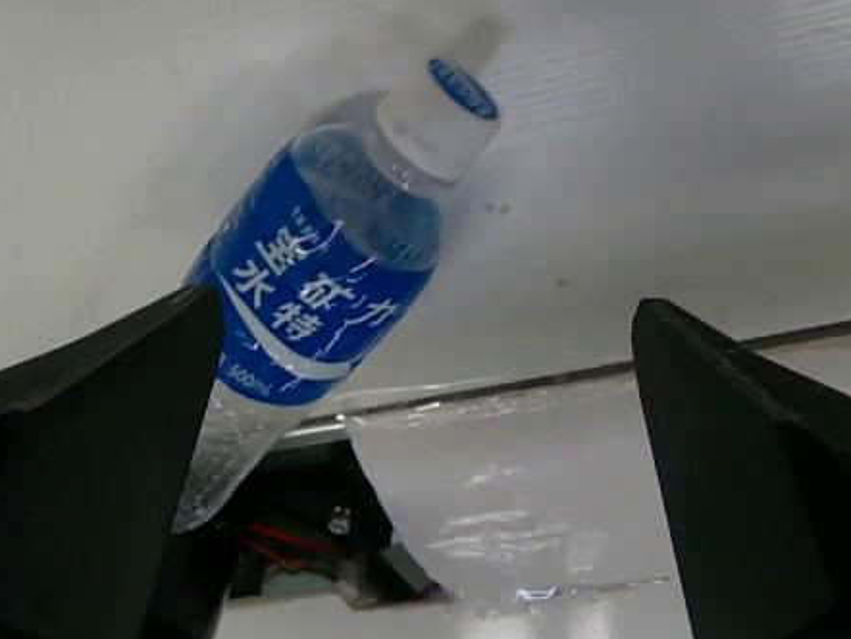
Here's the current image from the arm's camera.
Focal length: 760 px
The remaining forward travel before the fingers are even with the blue-capped bottle @ x=320, y=260 is 4.4 cm.
